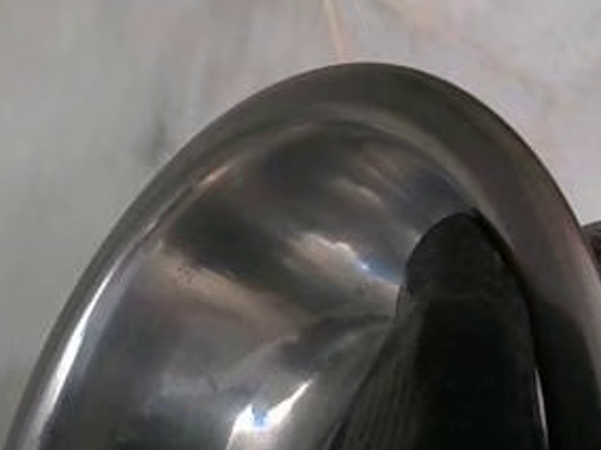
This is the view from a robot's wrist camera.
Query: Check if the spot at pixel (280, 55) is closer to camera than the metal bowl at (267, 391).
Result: no
